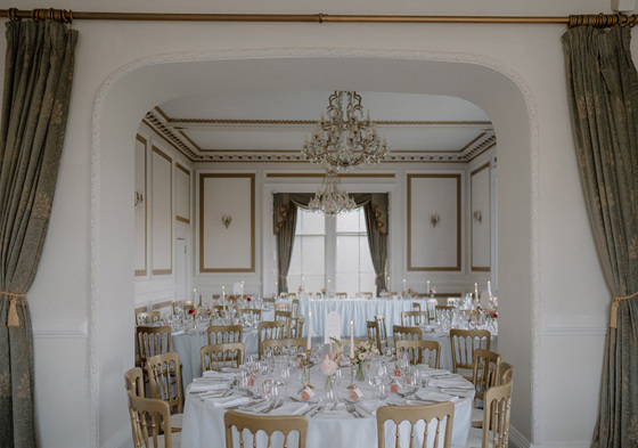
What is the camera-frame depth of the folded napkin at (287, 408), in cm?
323.3
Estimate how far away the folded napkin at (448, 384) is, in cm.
381.9
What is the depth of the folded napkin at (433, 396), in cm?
352.5
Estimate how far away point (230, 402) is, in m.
3.389
